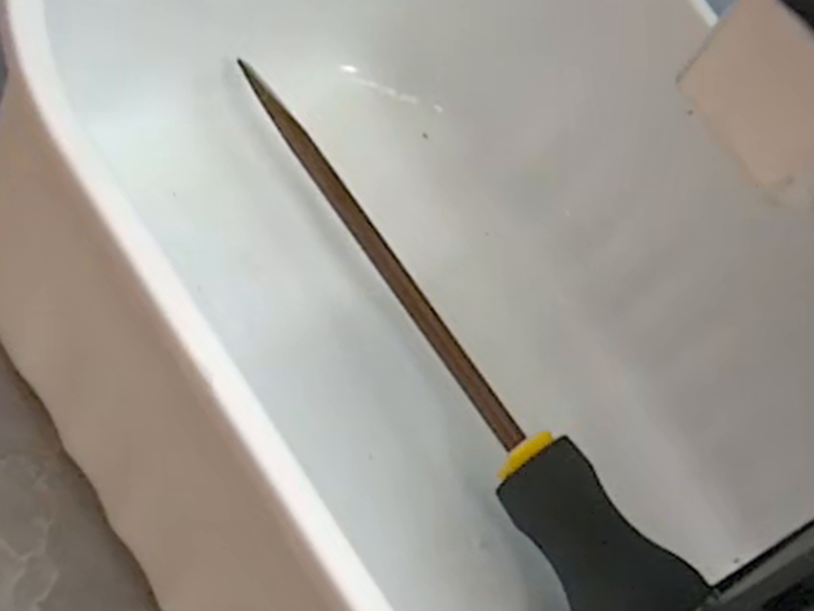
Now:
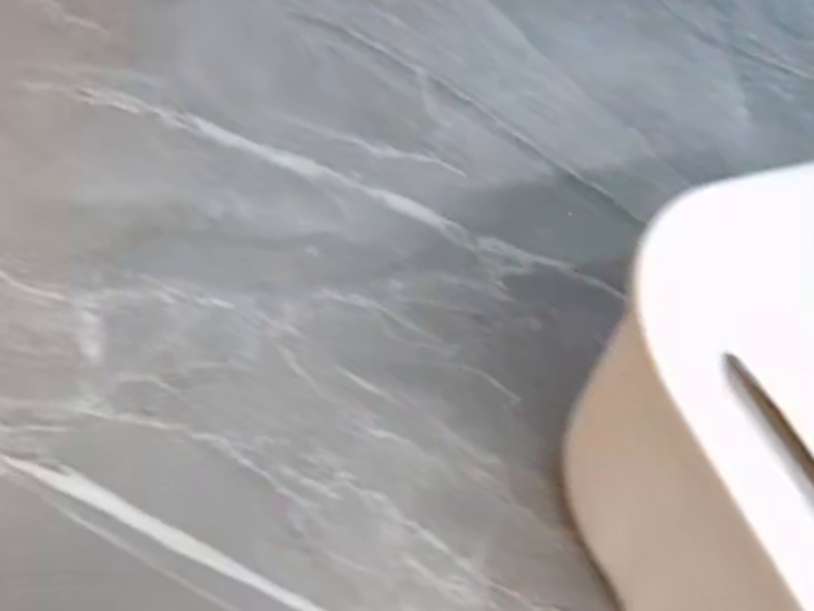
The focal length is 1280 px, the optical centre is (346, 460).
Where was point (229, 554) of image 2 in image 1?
out of view
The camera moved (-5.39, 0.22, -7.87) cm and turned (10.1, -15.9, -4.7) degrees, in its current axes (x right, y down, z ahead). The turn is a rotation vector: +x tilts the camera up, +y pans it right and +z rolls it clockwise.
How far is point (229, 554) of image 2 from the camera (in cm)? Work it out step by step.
Same point in image 1: out of view, so can't triangulate
Depth by eye ≈ 28.5 cm
